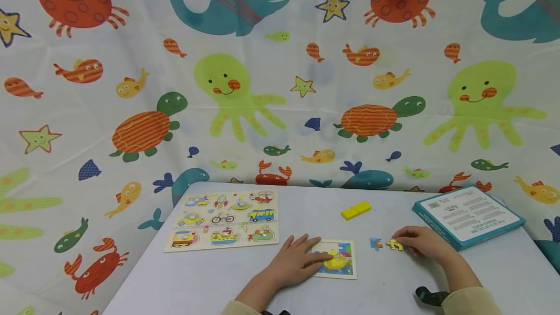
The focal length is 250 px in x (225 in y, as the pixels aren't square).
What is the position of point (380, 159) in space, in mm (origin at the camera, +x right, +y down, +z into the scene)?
(315, 6, 747)

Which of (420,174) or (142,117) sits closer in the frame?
(142,117)

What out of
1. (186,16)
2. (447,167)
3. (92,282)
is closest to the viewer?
(186,16)

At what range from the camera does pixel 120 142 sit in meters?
0.636

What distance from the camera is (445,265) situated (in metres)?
0.479

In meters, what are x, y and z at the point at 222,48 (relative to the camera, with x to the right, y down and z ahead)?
(-0.133, -0.282, 0.606)

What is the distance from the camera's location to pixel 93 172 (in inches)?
23.36

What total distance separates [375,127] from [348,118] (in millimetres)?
89

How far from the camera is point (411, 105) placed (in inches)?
24.31

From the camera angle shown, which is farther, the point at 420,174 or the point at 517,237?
the point at 420,174

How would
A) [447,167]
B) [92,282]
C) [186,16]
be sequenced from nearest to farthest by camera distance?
[186,16] → [92,282] → [447,167]

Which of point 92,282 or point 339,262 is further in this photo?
point 92,282

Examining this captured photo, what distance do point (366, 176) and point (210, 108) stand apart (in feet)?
1.763

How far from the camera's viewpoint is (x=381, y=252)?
59.2 cm

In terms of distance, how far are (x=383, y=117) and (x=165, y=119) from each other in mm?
592

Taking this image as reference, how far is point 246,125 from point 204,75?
0.583 feet

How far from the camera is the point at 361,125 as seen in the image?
0.683 metres

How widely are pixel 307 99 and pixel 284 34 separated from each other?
0.174 m

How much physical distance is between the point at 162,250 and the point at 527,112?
0.981 metres

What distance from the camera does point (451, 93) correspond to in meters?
0.582

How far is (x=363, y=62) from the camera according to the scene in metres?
0.571

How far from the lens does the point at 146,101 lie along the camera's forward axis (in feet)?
2.123

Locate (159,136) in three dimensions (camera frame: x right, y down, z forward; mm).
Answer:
(-328, -61, 708)
